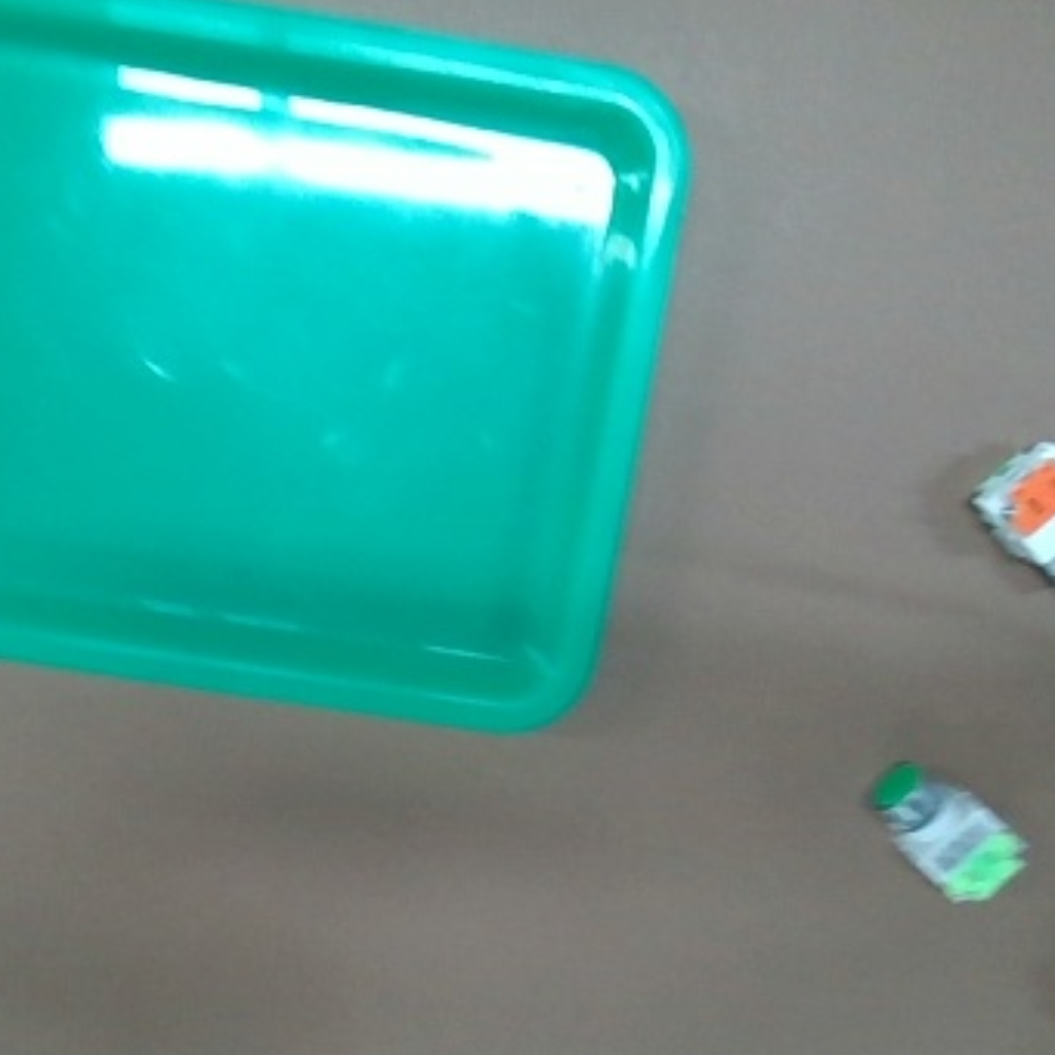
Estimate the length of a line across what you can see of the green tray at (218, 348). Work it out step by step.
Actual size: about 26.4 cm
Edges: (153, 680), (265, 8)
Apparent size = sqrt((265 - 153)^2 + (680 - 8)^2) = 681 px
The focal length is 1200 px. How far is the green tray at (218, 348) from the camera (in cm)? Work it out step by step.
Distance from the camera = focal length * actual size / apparent size = 1200 * 26.4 / 681 = 46.5 cm
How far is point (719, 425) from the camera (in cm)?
50.2
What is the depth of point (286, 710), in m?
0.53
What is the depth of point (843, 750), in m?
0.54
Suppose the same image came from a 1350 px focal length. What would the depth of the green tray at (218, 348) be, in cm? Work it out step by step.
Distance from the camera = focal length * actual size / apparent size = 1350 * 26.4 / 681 = 52.3 cm
